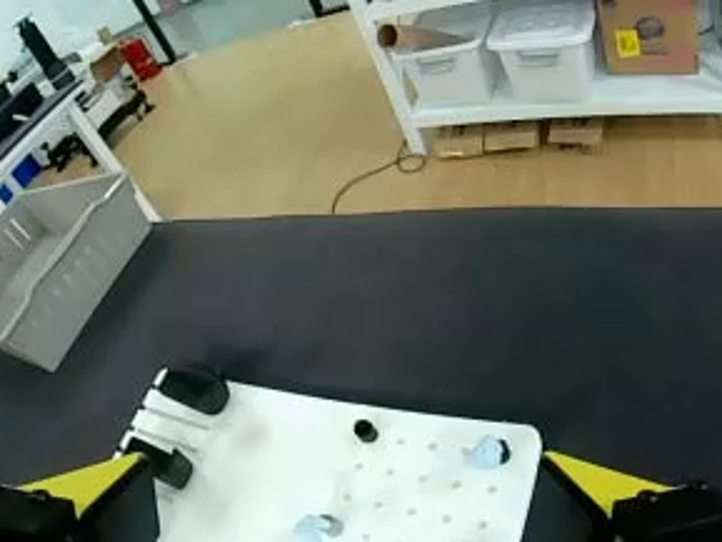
Give the depth of pixel x=713, y=278 relative to the camera. Report lengths in cm. Round it.
About 28 centimetres
hey which is further back, pixel x=608, y=203 or pixel x=428, y=535
Pixel x=608, y=203
Which one's further back, pixel x=423, y=108 or pixel x=193, y=405?
Pixel x=423, y=108
Work out how far pixel x=128, y=138 is from the camera's viewpoint. Report lengths in cm. Round it.
About 332 centimetres
Report the depth value at pixel x=528, y=435. Report lengths in cm. Round it.
About 26 centimetres
How far off is pixel x=528, y=435 from pixel x=608, y=203? Report lengths in cm. Round it.
About 129 centimetres
